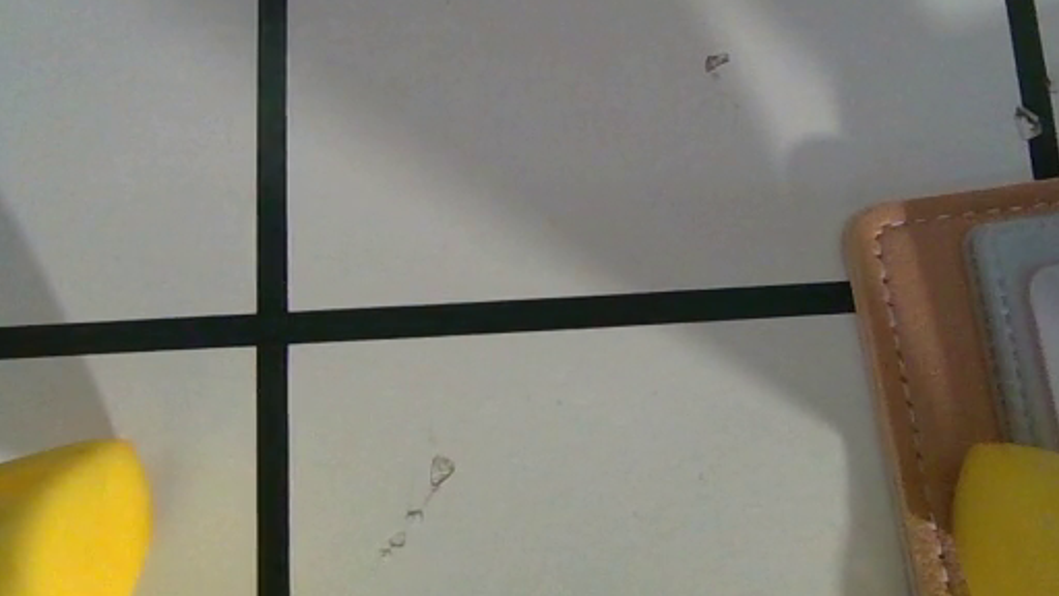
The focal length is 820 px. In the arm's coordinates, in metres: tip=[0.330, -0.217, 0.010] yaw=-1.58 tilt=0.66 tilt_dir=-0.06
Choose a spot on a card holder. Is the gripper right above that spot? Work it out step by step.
Card holder: at (904, 369)
Going straight down, the gripper lands at: (548, 478)
Error right in the picture ≈ 0.043 m
Error up in the picture ≈ 0.012 m
Picture right, in the arm's axes = (cos(yaw), sin(yaw)) = (cos(-1.58), sin(-1.58)) = (-0.009, -1.000)
Picture up, in the arm's axes = (-sin(yaw), cos(yaw)) = (1.000, -0.009)
Move = error right × picture right + error up × picture up = 0.043 × (-0.009, -1.000) + 0.012 × (1.000, -0.009) = (0.012, -0.043) m
Target = tip + move = (0.330, -0.217) + (0.012, -0.043) = (0.342, -0.260) m
Distance to move = √(0.012² + (-0.043)²) = 0.045 m
Lined up (within 0.02 m)? 0.045 ≥ 0.02, so no
